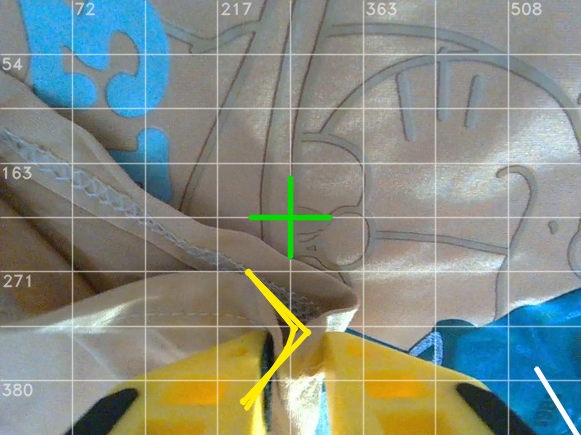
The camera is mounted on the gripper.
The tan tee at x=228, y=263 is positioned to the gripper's left.
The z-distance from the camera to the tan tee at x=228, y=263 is 89 mm.
